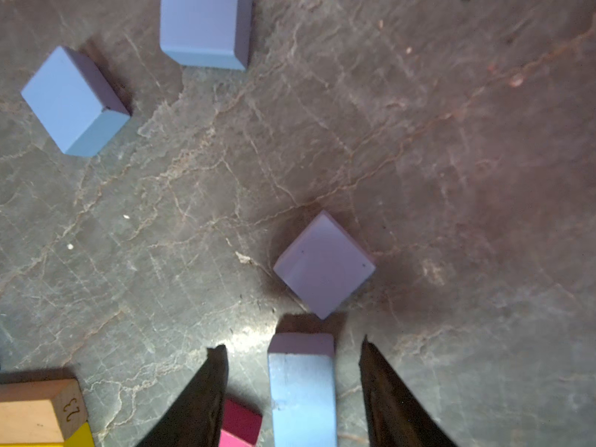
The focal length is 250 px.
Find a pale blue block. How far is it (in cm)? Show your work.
Pixel: (302, 374)
Edges: (270, 391), (334, 389)
Span in pixels = √((334 - 270)² + (391 - 389)²) = 64 px
Real span ≈ 2.8 cm
Distance from the camera = focal length · real span / span in pixels = 250 · 2.8 / 64 = 10.9 cm
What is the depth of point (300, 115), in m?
0.106
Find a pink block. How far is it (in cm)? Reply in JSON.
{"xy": [240, 425], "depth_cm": 12.1}
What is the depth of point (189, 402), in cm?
6.7
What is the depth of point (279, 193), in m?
0.112
